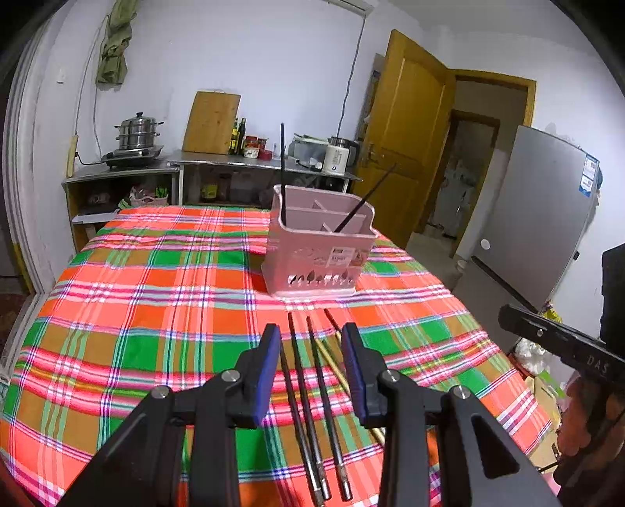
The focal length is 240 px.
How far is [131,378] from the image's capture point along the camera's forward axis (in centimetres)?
17.6

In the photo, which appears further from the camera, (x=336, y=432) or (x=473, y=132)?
(x=473, y=132)

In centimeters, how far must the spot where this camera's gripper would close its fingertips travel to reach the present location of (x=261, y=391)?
6.0

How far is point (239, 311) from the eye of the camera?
302 mm

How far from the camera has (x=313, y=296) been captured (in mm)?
365

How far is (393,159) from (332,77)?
0.81 metres

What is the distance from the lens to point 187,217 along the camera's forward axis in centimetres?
52.3

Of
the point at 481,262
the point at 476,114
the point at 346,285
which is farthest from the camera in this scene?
the point at 476,114

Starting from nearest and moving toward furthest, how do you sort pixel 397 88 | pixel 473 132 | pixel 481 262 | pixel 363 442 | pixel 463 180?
pixel 363 442
pixel 481 262
pixel 397 88
pixel 473 132
pixel 463 180

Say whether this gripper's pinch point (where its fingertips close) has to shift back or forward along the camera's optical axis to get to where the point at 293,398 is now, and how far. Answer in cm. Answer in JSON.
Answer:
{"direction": "forward", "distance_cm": 8.5}

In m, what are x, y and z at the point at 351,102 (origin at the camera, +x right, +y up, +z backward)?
(0.340, 1.325, -1.573)

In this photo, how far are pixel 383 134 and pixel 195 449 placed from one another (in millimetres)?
1818

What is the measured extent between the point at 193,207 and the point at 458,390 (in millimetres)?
659

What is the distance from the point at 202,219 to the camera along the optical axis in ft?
1.75

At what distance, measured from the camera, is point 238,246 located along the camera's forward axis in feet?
1.40

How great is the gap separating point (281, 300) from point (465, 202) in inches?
169.33

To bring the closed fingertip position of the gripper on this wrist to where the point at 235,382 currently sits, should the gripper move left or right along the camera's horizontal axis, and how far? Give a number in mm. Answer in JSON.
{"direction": "left", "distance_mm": 25}

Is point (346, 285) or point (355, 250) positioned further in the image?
point (346, 285)

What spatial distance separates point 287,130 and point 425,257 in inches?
80.02

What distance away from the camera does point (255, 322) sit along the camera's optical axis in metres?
0.29

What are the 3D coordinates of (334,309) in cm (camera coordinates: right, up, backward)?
(3.8, -6.2, -35.0)

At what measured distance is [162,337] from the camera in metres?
0.23

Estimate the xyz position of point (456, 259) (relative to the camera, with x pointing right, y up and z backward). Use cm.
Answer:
(196.4, 11.7, -277.2)

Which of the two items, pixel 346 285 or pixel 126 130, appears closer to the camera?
pixel 346 285

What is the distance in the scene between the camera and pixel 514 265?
2.655 feet

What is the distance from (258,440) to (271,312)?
0.570 ft

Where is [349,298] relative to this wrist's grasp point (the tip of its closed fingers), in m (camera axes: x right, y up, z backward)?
(0.064, -0.015, -0.250)
